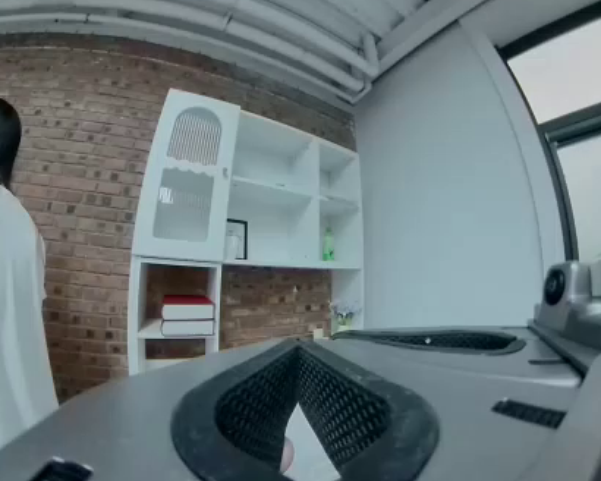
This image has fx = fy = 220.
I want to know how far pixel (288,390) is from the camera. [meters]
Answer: Roughly 0.097 meters.
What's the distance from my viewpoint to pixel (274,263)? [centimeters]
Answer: Around 86.5 centimeters.
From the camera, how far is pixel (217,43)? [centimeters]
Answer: Looks like 98.3 centimeters.
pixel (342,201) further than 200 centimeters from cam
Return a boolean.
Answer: False
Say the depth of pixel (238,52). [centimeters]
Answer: It's about 106.6 centimeters away.
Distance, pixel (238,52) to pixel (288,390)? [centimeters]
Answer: That's roughly 160.8 centimeters.
